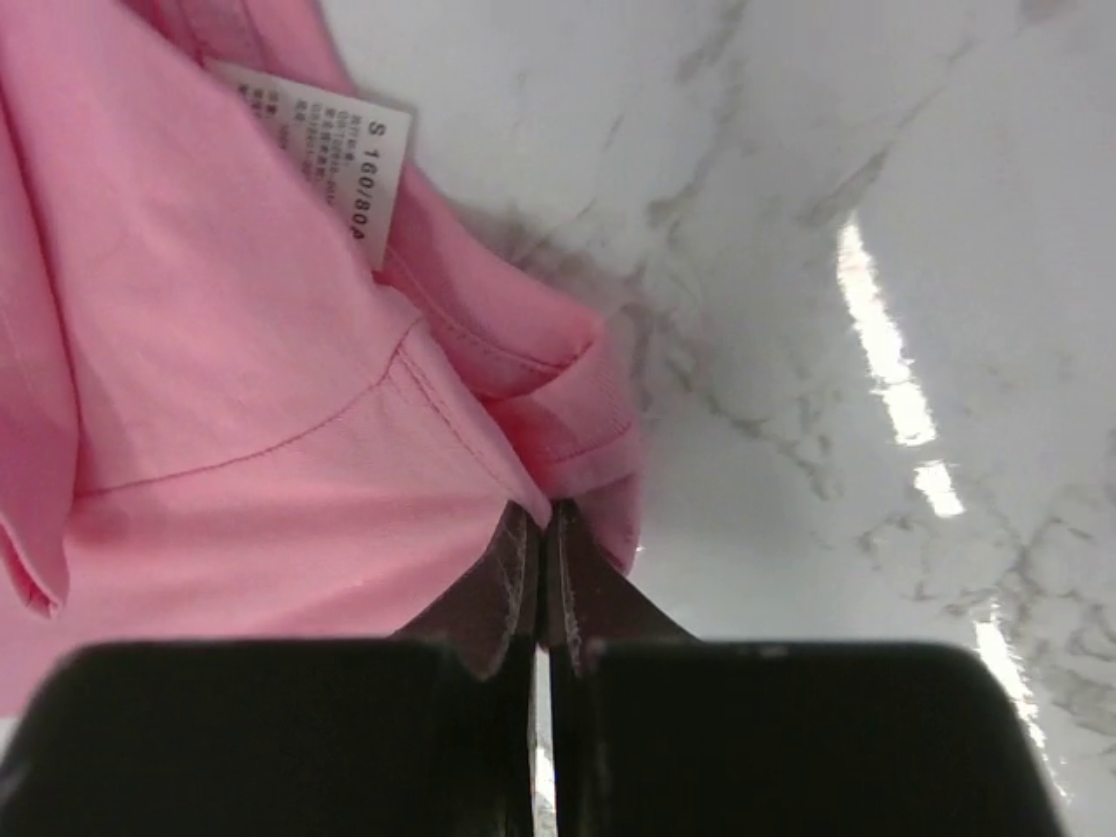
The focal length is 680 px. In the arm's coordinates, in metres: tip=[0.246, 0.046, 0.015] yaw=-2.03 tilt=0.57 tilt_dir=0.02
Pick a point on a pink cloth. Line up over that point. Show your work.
Pink cloth: pixel (265, 436)
Going straight down, the gripper lands at: (554, 501)
Error right in the image ~ -0.065 m
Error up in the image ~ 0.014 m
Image right, in the arm's axes = (cos(yaw), sin(yaw)) = (cos(-2.03), sin(-2.03)) = (-0.443, -0.896)
Image up, in the arm's axes = (-sin(yaw), cos(yaw)) = (0.896, -0.443)
Move = error right * image right + error up * image up = -0.065 * (-0.443, -0.896) + 0.014 * (0.896, -0.443) = (0.041, 0.052) m
Goal = tip + move = (0.246, 0.046) + (0.041, 0.052) = (0.287, 0.098) m
Length of the move = sqrt(0.041**2 + 0.052**2) = 0.066 m
Already lined up (within 0.02 m)? 0.066 >= 0.02, so no
